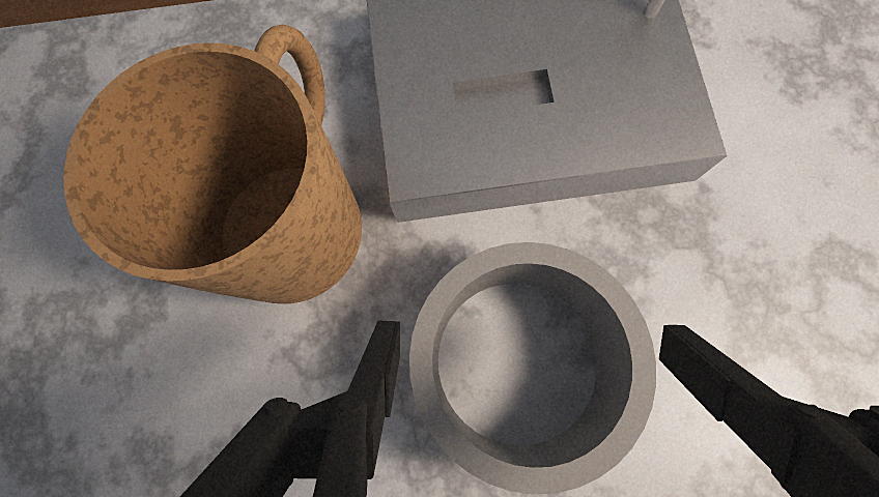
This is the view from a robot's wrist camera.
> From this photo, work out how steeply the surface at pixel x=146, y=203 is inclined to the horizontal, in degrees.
87
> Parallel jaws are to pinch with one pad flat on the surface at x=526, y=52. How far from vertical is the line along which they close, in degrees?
0
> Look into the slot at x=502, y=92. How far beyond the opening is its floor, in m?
0.007
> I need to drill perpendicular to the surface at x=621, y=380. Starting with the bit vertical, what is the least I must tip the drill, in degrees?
90
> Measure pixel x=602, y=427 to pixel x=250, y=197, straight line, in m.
0.203
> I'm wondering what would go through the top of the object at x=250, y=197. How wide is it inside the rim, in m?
0.079
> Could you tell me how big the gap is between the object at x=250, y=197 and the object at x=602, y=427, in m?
0.046
